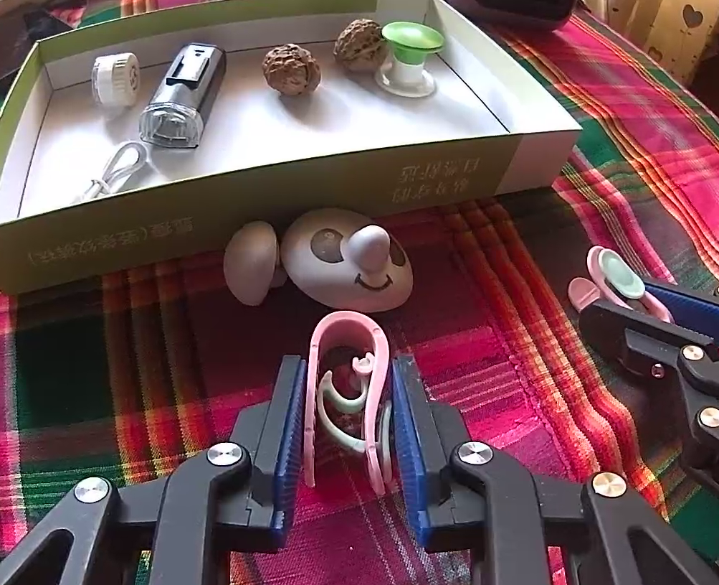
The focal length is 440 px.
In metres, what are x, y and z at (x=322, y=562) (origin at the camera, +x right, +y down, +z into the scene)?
(-0.009, 0.073, 0.103)

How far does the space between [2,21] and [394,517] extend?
0.449 meters

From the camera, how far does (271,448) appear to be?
8.3cm

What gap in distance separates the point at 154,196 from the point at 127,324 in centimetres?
4.5

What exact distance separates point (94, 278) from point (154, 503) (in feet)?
0.322

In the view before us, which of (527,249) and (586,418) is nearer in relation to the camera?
(586,418)

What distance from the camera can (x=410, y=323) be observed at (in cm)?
14.6

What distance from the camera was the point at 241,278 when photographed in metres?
0.127

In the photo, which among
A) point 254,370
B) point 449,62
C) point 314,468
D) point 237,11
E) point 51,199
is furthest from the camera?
point 449,62

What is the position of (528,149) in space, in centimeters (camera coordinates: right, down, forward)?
(6.9, -5.6, 16.2)

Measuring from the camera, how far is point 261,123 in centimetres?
18.9

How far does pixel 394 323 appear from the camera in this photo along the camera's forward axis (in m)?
0.145

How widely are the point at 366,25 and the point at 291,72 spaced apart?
54mm

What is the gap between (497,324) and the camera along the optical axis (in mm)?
150

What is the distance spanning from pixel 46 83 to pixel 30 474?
20.3 cm

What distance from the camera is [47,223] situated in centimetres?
10.7

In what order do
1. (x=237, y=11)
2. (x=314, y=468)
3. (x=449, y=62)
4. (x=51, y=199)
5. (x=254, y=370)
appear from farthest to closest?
(x=449, y=62) > (x=237, y=11) > (x=51, y=199) > (x=254, y=370) > (x=314, y=468)

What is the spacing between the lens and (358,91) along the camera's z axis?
8.35 inches

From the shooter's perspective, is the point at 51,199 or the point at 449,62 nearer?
the point at 51,199

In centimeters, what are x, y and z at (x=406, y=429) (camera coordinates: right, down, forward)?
(1.0, 2.9, 9.1)

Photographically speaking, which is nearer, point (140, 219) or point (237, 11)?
point (140, 219)

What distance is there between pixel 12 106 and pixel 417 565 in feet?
0.761

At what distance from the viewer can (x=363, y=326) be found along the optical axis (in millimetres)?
122
